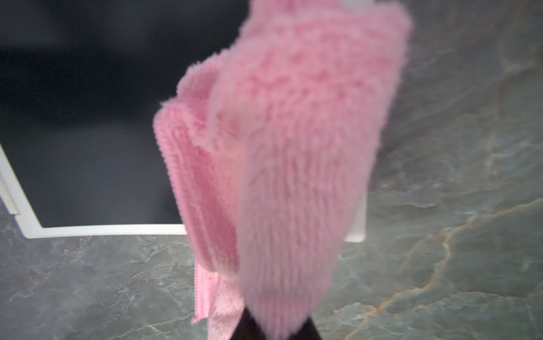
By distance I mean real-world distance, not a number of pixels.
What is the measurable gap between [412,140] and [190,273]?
0.528 feet

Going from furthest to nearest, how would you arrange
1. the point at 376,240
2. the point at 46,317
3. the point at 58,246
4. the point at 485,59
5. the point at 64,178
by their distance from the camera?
1. the point at 46,317
2. the point at 58,246
3. the point at 64,178
4. the point at 376,240
5. the point at 485,59

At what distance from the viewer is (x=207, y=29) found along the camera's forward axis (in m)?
0.090

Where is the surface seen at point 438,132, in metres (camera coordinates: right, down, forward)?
(0.080, -0.015, 0.090)

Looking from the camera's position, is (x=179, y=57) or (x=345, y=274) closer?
(x=179, y=57)

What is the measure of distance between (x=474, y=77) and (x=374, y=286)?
115mm

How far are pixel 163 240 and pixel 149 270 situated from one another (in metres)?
0.033

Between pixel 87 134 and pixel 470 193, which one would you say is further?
pixel 87 134

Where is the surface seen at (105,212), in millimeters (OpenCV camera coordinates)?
(-117, 30, 134)

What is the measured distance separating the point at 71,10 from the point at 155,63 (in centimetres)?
4.9

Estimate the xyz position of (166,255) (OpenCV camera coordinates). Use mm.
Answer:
(-76, 60, 138)

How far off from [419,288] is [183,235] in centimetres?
15.3

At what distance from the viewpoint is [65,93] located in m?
0.111

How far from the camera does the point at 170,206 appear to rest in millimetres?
124

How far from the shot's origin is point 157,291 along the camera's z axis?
0.152 metres

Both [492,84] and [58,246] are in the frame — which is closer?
[492,84]

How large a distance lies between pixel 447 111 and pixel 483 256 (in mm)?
80

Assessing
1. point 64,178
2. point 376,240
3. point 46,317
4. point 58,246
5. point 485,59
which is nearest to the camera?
point 485,59

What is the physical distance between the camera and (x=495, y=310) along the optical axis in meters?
0.113

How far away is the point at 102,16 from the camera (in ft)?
0.314

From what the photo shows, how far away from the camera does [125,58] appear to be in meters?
0.100

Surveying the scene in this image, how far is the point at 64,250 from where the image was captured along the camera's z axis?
15.4 centimetres

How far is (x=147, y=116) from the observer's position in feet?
0.351
